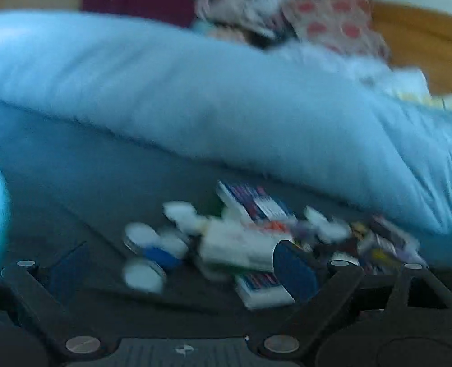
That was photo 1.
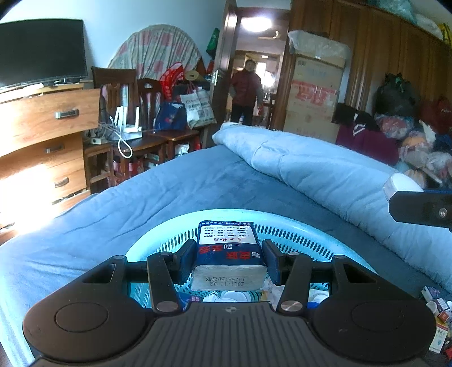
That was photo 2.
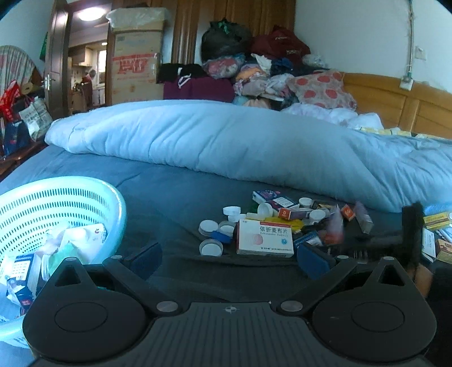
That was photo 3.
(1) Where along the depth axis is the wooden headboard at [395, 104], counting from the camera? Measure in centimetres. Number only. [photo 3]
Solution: 87.7
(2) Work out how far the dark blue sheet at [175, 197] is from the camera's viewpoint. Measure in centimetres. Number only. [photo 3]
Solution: 50.8
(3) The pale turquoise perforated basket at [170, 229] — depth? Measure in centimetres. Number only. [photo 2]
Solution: 28.5
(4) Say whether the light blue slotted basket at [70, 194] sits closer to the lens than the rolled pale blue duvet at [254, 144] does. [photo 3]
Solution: yes
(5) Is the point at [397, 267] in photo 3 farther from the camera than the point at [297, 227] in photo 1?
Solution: no
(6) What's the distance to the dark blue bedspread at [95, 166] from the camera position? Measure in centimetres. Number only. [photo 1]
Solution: 50.4
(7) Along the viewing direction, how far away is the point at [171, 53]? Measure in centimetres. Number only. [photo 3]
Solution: 165.7
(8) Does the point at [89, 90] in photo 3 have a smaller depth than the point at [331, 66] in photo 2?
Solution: no
